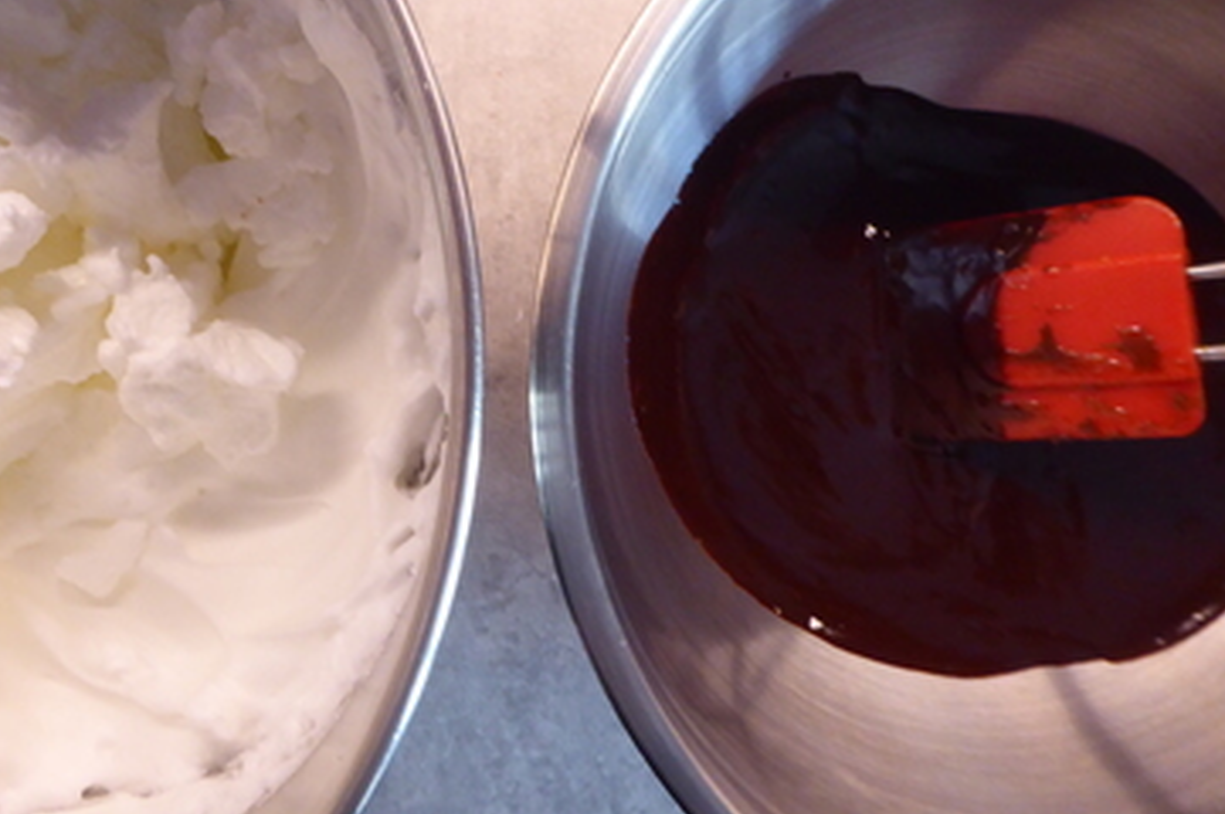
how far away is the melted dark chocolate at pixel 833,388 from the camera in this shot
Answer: 27.9 cm
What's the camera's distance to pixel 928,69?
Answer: 28.3 cm
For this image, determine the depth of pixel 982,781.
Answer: 27.1 cm
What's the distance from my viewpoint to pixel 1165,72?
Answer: 27.7 cm
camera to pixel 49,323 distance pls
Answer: 24.9 cm
